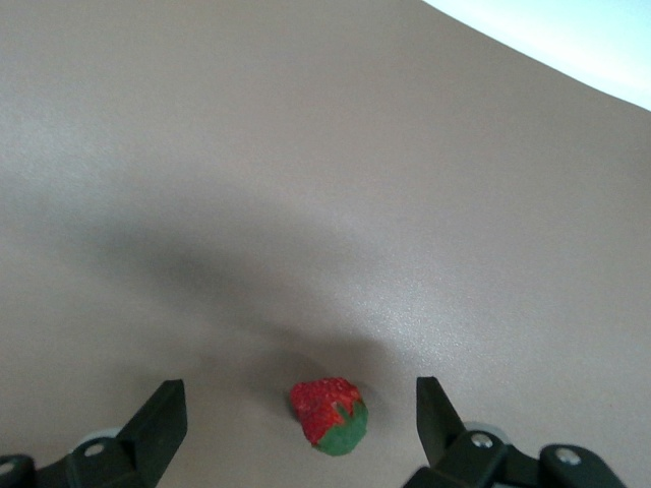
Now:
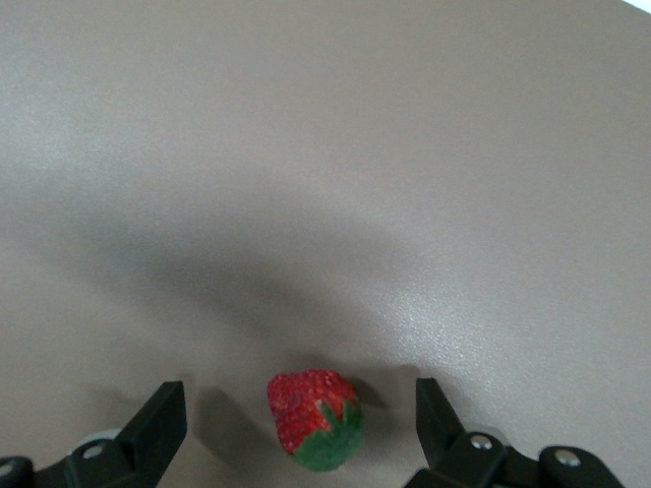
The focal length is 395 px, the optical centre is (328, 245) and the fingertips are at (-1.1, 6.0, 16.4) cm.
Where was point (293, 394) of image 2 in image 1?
[313, 398]
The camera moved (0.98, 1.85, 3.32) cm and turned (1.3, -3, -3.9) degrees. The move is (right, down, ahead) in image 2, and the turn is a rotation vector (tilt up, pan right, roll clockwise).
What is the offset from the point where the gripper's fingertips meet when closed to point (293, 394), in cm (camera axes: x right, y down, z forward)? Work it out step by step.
Same point in image 1: (313, 398)
Lens distortion: small
With the camera's turn undone = (313, 398) rotated by (-1.3, 3, 3.9) degrees = (323, 408)
Parallax in x = 323 - 293 = 30 px
Pixels from centre = 323 - 328 = -5 px
Depth = (focal length * move right - pixels from centre * move ahead) / parallax = (395 * 0.98 - (-5) * 3.32) / 30 = (387.1 - (-16.6)) / 30 = 403.7 / 30 = 13.5 cm
Right of the camera = (x - centre x) * depth / focal length = (293 - 328) * 13.5 / 395 = -1.2 cm
Down from the camera = (y - centre y) * depth / focal length = (394 - 245) * 13.5 / 395 = 5.1 cm
From the fingertips = (right, down, depth) - fingertips = (-1.2, 5.1, 13.5) - (-1.1, 6.0, 16.4) = (-0.1, -0.9, -2.9) cm
Would closing now pinch that exact spot? maybe
